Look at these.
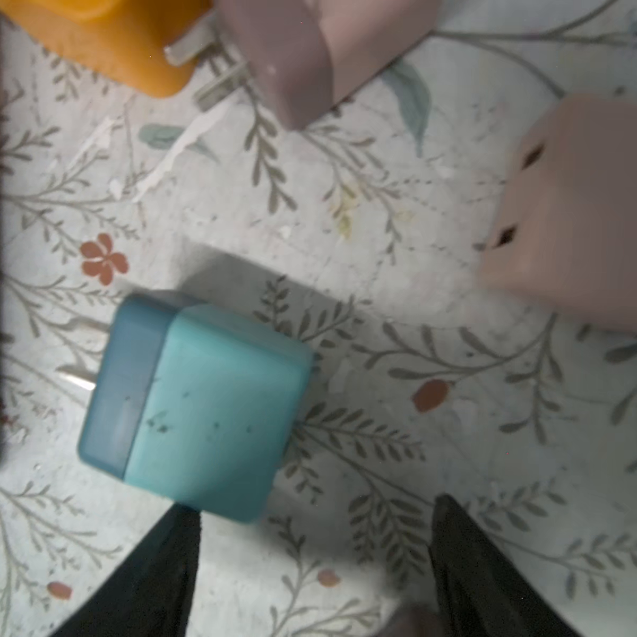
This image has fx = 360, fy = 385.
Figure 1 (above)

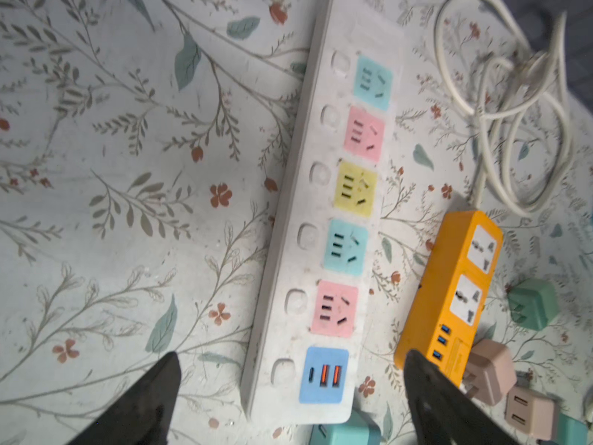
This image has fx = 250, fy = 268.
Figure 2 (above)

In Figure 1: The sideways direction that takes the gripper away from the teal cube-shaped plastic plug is right.
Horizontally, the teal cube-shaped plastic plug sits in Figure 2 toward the right.
